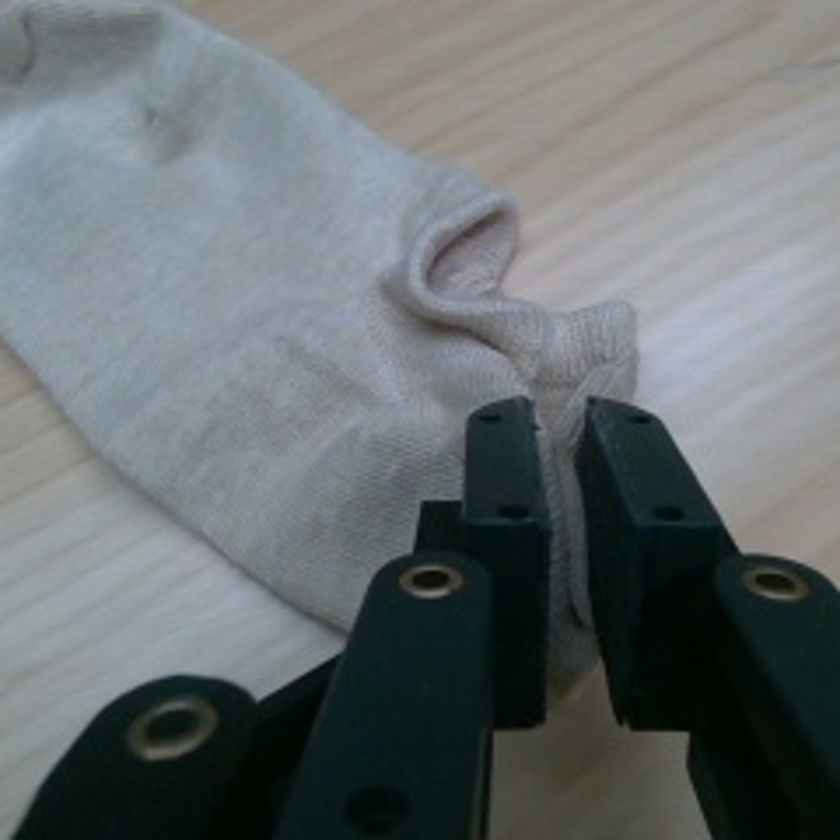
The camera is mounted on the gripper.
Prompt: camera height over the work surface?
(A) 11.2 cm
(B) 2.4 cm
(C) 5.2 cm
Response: (A)

